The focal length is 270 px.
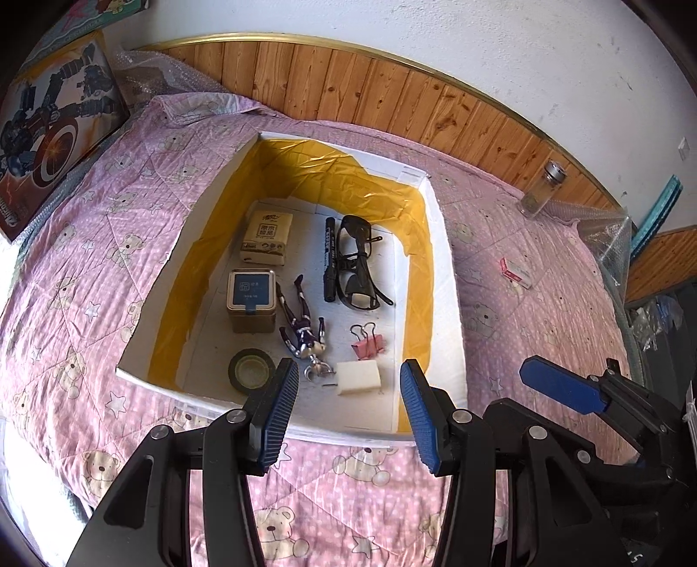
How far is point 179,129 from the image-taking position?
418mm

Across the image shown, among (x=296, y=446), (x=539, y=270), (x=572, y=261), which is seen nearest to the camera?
(x=296, y=446)

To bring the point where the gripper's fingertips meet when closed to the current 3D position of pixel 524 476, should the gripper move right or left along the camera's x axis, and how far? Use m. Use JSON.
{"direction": "right", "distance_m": 0.051}

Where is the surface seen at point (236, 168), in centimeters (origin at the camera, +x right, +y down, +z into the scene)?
(-12.4, -14.1, 25.3)

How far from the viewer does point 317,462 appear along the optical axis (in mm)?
217

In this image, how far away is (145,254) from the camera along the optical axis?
0.281 metres

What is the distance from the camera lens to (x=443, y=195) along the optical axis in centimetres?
52.0

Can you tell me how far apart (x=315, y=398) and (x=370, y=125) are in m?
0.638

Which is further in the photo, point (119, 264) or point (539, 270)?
point (539, 270)

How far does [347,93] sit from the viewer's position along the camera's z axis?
51.2 cm

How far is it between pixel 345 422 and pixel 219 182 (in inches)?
10.54

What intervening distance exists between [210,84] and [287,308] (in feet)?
2.089

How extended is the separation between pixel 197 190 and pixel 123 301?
0.217 m

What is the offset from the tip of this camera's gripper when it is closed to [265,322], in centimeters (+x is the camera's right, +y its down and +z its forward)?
(-8.0, -0.9, 12.1)

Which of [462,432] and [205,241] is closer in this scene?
[462,432]

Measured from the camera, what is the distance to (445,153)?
62.0cm

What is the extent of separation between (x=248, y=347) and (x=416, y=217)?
0.839 ft

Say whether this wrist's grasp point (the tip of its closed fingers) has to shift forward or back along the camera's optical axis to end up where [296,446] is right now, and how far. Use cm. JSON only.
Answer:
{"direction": "forward", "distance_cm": 9.0}

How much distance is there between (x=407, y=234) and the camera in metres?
0.352

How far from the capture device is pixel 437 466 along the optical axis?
65mm

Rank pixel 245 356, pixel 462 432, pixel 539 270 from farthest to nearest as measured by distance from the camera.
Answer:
1. pixel 539 270
2. pixel 245 356
3. pixel 462 432

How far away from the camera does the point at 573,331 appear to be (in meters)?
0.417

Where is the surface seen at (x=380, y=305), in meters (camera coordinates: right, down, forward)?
(0.040, 0.012, 0.328)

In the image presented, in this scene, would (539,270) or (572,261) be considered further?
(572,261)

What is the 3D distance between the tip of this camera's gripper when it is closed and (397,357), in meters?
0.174

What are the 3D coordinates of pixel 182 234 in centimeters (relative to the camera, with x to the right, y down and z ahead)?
(-13.1, -4.8, 17.8)

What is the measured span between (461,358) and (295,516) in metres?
0.203
